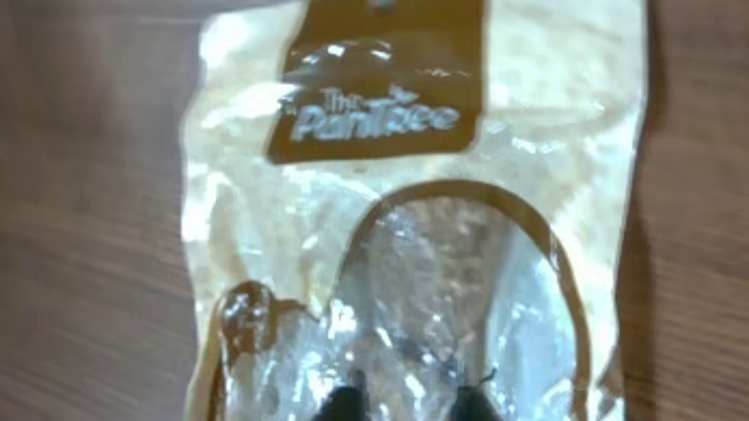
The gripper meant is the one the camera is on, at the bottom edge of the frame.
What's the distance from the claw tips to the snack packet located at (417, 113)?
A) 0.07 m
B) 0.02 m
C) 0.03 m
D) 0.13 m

D

